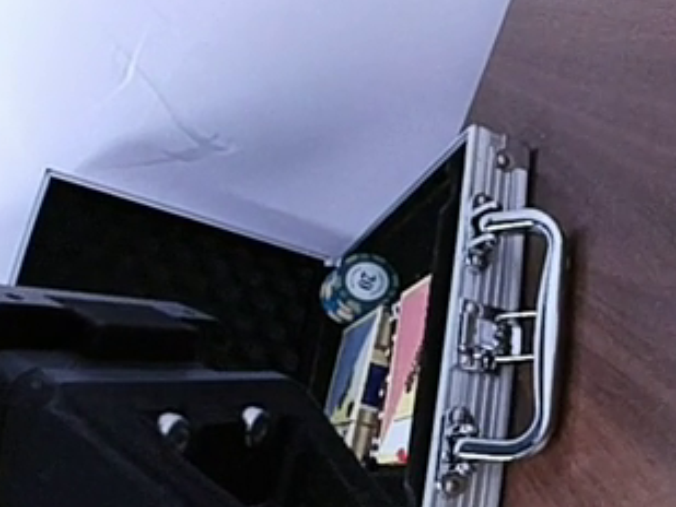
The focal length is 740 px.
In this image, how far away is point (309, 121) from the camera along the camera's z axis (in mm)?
500

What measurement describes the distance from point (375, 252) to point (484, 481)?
0.663 feet

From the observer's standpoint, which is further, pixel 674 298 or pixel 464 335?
pixel 464 335

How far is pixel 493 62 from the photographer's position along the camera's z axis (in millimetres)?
422

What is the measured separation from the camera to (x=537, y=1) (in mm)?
386

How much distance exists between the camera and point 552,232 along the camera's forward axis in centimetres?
28.3

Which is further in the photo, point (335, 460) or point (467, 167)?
point (467, 167)

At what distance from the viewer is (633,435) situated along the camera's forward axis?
21.7 centimetres

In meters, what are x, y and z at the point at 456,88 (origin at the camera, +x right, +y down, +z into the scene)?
(0.080, -0.113, 0.495)

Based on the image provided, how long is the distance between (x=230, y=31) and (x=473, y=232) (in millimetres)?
248

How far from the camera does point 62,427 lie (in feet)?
0.30

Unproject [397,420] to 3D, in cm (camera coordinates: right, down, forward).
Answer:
(2.7, 7.8, 34.2)

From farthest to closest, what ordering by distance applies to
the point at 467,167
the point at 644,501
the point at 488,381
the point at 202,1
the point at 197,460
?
the point at 202,1
the point at 467,167
the point at 488,381
the point at 644,501
the point at 197,460

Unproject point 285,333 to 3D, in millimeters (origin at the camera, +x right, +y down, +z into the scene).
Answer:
(-35, 52, 486)

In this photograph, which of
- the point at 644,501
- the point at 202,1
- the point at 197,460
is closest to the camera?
the point at 197,460

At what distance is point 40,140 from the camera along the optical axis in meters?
0.49

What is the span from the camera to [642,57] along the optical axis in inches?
10.65

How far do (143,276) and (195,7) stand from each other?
6.97 inches

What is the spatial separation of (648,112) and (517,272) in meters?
0.09

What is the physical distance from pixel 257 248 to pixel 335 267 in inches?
2.35

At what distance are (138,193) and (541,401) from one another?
1.133 ft

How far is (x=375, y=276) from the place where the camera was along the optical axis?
444mm

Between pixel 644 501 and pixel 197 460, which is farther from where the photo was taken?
pixel 644 501
